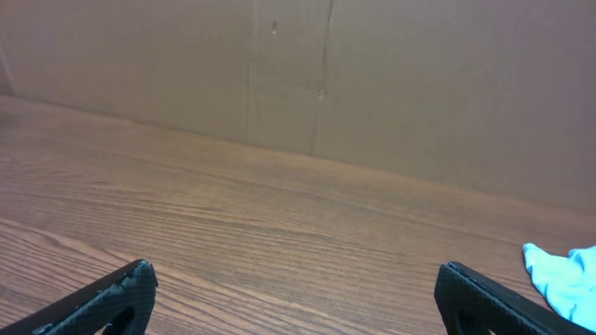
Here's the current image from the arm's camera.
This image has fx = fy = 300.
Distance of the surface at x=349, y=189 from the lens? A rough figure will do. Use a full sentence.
From the lens, the surface at x=349, y=189 is about 21 inches away.
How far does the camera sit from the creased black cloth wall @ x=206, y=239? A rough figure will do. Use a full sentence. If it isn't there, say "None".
None
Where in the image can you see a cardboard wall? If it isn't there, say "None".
x=298, y=75
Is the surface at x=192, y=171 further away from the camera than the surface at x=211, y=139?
No.
